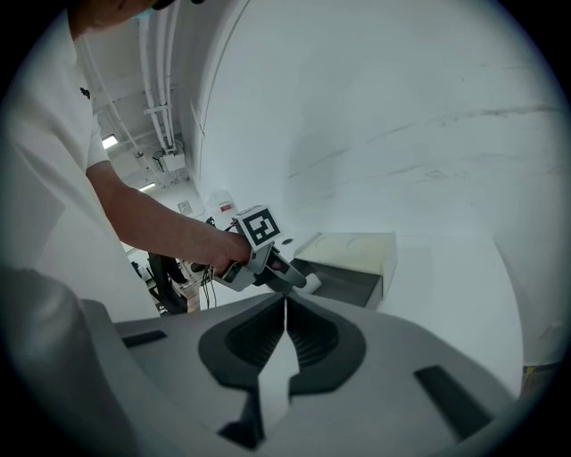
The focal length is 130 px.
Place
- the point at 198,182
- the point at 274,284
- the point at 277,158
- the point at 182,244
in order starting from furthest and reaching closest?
the point at 198,182 → the point at 277,158 → the point at 274,284 → the point at 182,244

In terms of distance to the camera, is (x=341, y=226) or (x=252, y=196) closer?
(x=341, y=226)

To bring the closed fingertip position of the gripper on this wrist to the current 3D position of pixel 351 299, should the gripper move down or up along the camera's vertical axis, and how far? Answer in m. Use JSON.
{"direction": "down", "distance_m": 0.091}

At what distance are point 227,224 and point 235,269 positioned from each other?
117.3cm

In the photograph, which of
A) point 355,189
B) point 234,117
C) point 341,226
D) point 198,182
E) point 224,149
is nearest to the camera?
point 355,189

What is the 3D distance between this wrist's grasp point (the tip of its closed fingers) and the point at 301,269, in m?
0.242

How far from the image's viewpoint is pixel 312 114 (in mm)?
371

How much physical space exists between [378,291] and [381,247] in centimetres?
9.4

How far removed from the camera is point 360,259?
0.817 feet

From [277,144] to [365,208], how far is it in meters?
0.450

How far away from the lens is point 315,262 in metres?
0.313

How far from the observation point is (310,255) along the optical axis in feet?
1.098

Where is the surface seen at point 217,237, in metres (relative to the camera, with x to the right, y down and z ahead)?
(-0.114, 0.017, 0.207)

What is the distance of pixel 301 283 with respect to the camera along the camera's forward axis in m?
0.277

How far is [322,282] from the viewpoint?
0.979 ft

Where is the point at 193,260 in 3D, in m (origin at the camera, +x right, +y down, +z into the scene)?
(-0.155, 0.055, 0.195)

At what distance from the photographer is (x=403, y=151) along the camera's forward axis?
248 millimetres

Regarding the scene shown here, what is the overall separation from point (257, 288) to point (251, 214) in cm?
27.8

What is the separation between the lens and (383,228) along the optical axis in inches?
15.14

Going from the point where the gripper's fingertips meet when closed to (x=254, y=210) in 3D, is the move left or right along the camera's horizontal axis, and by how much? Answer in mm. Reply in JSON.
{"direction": "left", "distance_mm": 48}

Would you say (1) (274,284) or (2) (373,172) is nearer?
(1) (274,284)

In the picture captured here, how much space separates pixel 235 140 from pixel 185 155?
7.474 ft

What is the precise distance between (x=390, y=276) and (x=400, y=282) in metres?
0.036

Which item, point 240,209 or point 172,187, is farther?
point 172,187

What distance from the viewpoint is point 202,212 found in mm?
3391

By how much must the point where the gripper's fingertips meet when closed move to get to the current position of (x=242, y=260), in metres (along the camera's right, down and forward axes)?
(-0.070, 0.004, 0.119)

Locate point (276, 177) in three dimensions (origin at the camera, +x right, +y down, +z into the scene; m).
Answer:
(-0.053, -0.255, 0.660)
